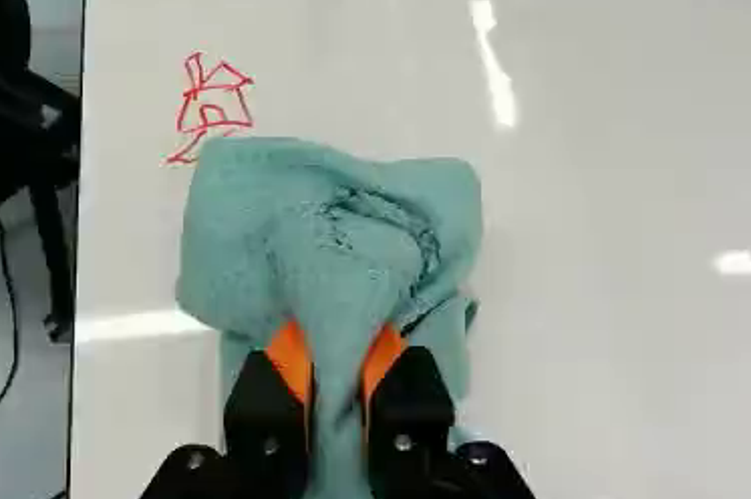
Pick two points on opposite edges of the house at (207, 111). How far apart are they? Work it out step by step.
Real span ≈ 4.4 cm
Edges: (181, 106), (252, 120)
Span in pixels = √((252 - 181)² + (120 - 106)²) = 72 px
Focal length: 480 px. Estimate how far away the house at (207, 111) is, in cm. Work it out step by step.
Depth = focal length · real span / span in pixels = 480 · 4.4 / 72 = 29.3 cm
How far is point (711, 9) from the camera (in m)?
0.32
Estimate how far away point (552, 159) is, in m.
0.29
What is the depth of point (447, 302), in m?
0.19
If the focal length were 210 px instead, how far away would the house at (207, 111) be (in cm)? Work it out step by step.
Depth = focal length · real span / span in pixels = 210 · 4.4 / 72 = 12.8 cm
